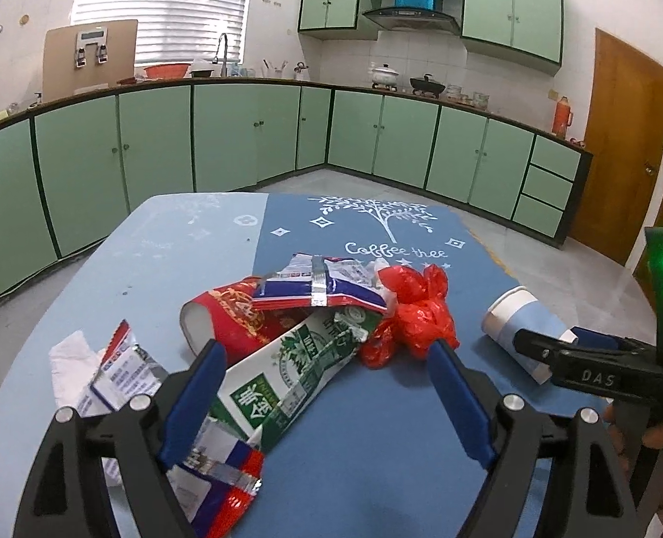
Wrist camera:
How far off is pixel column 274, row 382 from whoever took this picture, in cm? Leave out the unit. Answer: 17
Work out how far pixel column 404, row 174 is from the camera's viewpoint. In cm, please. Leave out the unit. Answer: 225
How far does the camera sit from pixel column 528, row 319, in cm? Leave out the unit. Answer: 19
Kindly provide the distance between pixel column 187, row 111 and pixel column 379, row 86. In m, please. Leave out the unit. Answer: 1.70
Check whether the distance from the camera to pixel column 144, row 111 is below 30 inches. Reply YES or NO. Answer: NO
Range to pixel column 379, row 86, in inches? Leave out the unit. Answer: 88
